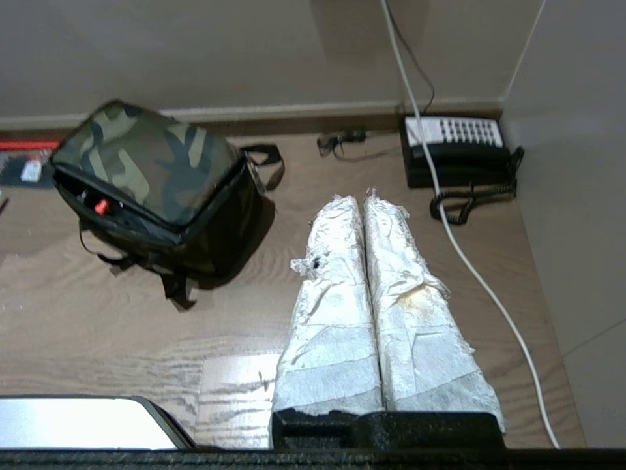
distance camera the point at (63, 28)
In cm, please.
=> About 75.2 centimeters
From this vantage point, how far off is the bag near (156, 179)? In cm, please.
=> About 69.9 centimeters
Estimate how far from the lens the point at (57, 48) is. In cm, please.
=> About 78.9 centimeters
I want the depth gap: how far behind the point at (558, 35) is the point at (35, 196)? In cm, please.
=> About 27.0 centimeters
